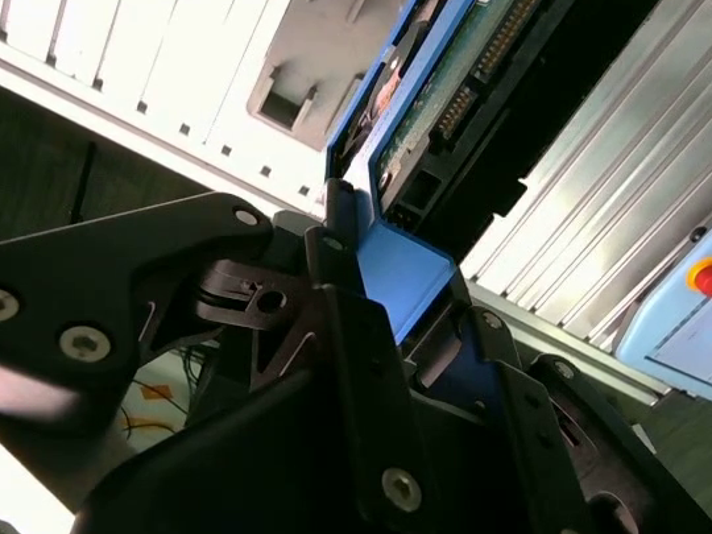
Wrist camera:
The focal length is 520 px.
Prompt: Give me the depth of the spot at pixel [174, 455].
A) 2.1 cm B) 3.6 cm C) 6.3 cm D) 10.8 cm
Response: C) 6.3 cm

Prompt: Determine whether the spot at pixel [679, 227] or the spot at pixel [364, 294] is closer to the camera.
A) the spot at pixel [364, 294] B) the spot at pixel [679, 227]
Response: A) the spot at pixel [364, 294]

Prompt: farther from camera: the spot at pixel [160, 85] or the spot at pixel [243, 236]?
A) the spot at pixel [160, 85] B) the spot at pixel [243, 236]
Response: A) the spot at pixel [160, 85]

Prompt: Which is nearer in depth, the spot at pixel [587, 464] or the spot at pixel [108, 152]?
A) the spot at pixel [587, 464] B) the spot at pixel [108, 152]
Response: A) the spot at pixel [587, 464]

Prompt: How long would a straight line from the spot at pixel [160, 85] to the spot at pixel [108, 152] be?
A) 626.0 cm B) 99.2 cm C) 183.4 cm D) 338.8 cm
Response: B) 99.2 cm

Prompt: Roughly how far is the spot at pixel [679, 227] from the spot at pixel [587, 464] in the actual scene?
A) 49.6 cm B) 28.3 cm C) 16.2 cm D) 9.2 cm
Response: A) 49.6 cm

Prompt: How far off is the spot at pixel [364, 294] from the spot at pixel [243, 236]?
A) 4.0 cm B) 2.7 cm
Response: B) 2.7 cm

